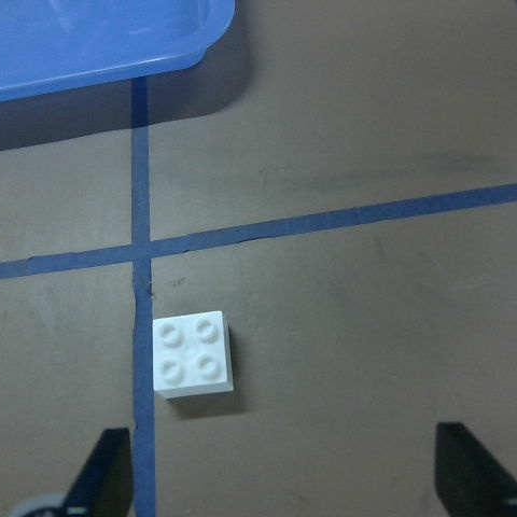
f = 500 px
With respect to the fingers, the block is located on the left.
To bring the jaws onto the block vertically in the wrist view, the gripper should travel 0.6 cm up.
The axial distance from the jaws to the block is 5.4 cm.
